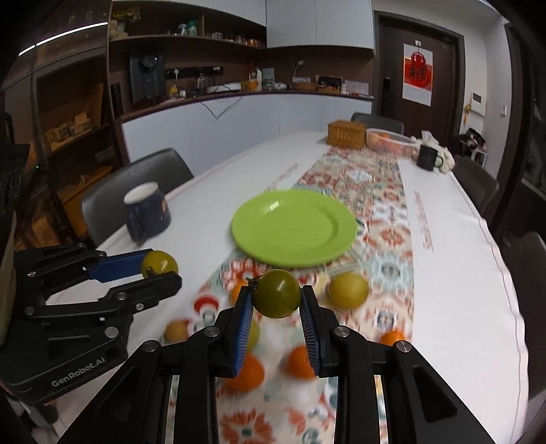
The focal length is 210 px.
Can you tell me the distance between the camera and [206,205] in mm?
457

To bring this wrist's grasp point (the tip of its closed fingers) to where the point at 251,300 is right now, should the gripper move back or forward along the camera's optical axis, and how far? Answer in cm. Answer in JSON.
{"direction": "back", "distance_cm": 1.8}

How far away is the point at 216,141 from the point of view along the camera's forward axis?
1241 millimetres

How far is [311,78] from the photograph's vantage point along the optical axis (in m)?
1.711

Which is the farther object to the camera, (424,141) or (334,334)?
(424,141)

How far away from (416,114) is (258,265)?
93.14 inches

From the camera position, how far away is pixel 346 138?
0.792 m

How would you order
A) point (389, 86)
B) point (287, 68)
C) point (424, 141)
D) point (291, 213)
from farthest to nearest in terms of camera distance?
point (287, 68)
point (389, 86)
point (424, 141)
point (291, 213)

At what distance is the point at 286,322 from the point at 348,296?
0.260 ft

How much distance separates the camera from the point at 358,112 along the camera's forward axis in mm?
1150

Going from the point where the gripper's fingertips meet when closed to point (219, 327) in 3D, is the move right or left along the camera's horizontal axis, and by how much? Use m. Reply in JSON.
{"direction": "left", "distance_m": 0.025}

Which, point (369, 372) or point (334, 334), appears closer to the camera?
point (369, 372)

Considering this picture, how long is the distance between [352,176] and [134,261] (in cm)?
58.2

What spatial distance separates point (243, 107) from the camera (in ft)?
4.409

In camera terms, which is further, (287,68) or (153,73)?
(287,68)

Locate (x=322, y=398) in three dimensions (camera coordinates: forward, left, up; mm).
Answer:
(161, -46, -164)

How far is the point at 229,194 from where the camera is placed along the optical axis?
0.489m

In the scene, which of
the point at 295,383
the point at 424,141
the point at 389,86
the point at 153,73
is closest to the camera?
the point at 295,383

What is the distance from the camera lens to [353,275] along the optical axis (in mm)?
231

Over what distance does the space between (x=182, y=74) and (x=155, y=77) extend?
0.941 feet

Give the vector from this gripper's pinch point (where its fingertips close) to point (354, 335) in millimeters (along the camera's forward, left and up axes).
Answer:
(-59, -29, -2)

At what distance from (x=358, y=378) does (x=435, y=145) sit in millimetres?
1059

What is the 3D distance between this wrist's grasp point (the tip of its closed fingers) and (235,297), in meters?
0.123

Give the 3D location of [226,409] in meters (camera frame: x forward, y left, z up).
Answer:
(0.152, 0.050, -0.174)

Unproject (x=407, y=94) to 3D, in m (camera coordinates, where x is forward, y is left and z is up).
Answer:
(1.493, -1.363, 1.457)

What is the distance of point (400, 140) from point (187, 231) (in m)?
1.039

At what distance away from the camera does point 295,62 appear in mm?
1651
